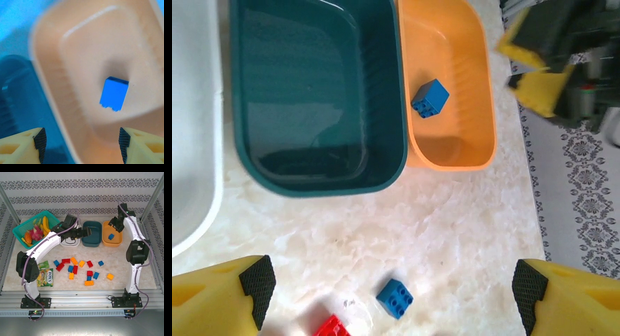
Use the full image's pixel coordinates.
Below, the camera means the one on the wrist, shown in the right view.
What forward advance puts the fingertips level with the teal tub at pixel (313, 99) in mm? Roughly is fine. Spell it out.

two hundred forty-two millimetres

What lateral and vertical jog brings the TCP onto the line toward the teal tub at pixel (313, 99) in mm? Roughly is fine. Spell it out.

left: ninety millimetres, then up: nine millimetres

